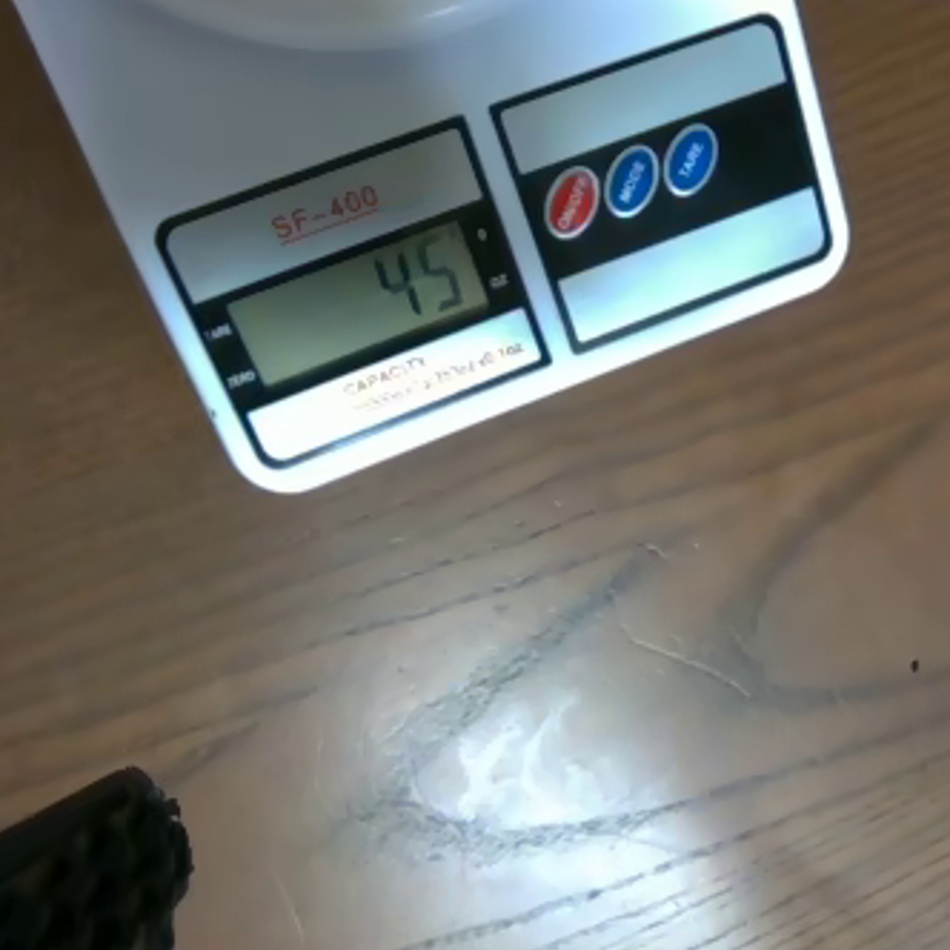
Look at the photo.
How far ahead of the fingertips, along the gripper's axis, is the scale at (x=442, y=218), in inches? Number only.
5.2
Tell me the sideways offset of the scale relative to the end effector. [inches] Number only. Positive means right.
-1.2
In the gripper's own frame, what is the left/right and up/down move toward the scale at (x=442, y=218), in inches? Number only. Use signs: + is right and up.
[-1.2, 1.6]
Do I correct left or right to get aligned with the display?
left
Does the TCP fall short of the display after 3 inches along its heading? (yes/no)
Yes.
